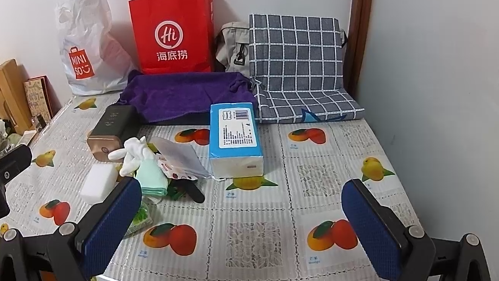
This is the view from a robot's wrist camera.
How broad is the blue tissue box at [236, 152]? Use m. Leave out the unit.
0.087
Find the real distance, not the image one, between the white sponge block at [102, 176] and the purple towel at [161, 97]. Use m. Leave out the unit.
0.322
